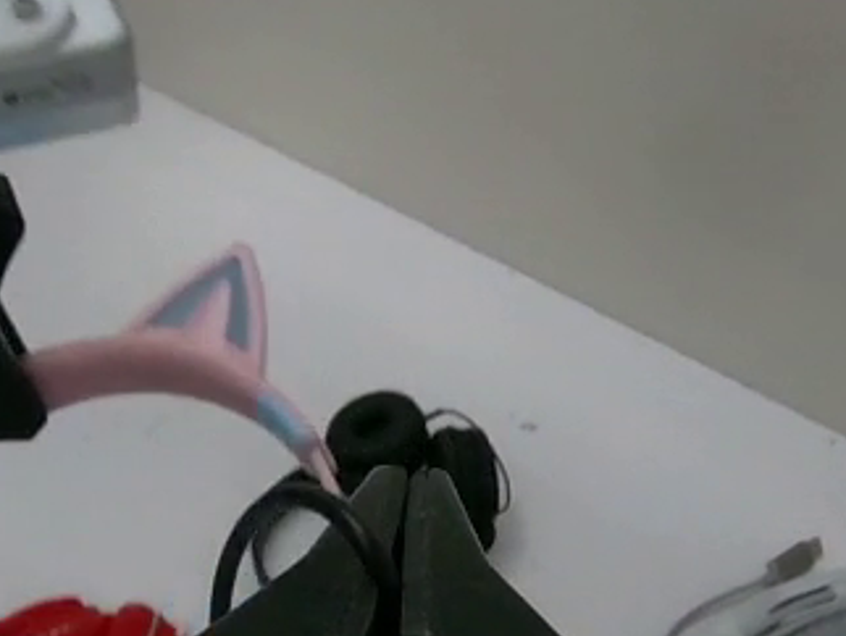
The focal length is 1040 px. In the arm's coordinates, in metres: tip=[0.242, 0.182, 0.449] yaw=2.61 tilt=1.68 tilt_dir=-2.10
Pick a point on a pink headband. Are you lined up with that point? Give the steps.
Pink headband: pixel (195, 345)
Spot straight below the gripper: below the image
Error right in the image ≈ -0.069 m
Error up in the image ≈ 0.149 m
Image right, in the arm's axes = (cos(yaw), sin(yaw)) = (cos(2.61), sin(2.61)) = (-0.862, 0.507)
Image up, in the arm's axes = (-sin(yaw), cos(yaw)) = (-0.507, -0.862)
Move = error right · image right + error up · image up = -0.069 · (-0.862, 0.507) + 0.149 · (-0.507, -0.862) = (-0.016, -0.163) m
Target = tip + move = (0.242, 0.182) + (-0.016, -0.163) = (0.226, 0.019) m
Distance to move = √((-0.016)² + (-0.163)²) = 0.164 m
Lined up (within 0.02 m)? 0.164 ≥ 0.02, so no
